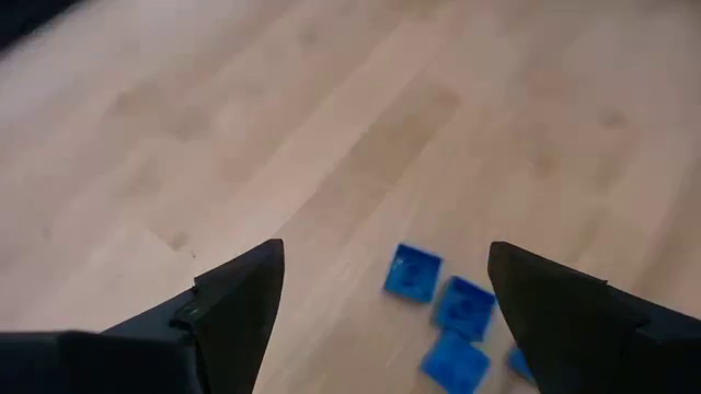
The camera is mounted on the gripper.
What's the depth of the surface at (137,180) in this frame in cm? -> 27 cm
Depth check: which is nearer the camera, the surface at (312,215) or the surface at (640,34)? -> the surface at (312,215)
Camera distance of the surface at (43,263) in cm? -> 25 cm
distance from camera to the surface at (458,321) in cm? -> 23 cm
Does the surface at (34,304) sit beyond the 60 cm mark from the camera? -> no
